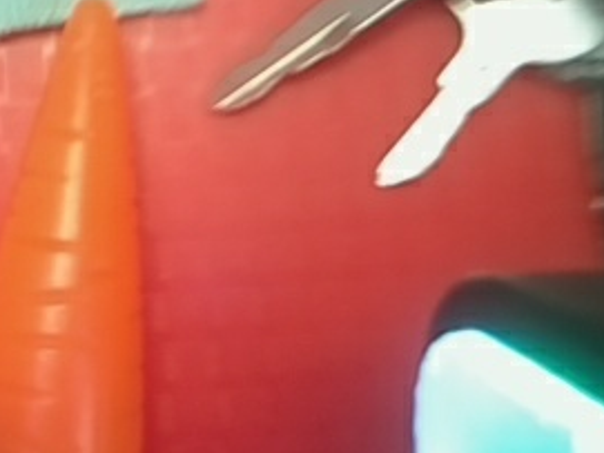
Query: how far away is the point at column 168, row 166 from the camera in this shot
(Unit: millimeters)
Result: Approximately 121 mm.
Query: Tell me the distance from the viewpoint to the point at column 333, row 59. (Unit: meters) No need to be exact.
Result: Approximately 0.13 m.
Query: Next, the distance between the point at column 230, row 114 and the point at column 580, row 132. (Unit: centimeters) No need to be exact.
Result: Approximately 6 cm.
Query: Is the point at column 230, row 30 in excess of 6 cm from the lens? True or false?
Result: True.
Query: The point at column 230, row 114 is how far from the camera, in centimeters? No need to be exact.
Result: Approximately 12 cm.
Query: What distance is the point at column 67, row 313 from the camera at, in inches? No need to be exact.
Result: Approximately 4 in.
